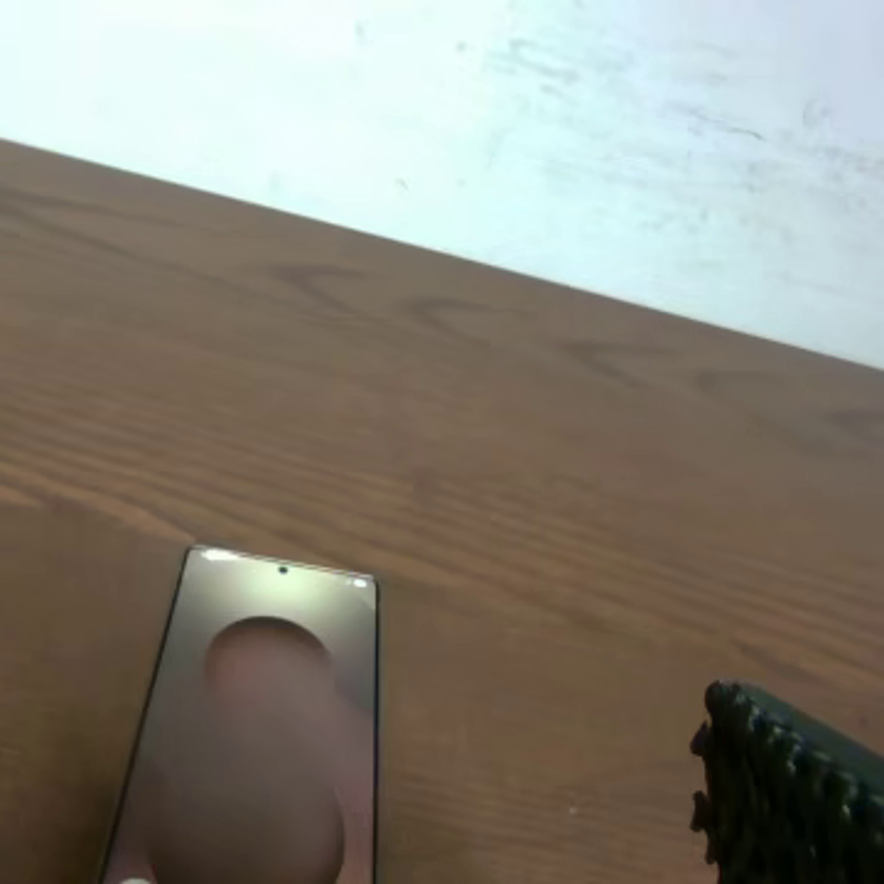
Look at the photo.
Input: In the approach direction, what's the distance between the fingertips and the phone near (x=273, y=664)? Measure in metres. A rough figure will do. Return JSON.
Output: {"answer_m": 0.15}
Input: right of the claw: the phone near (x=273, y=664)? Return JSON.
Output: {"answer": false}
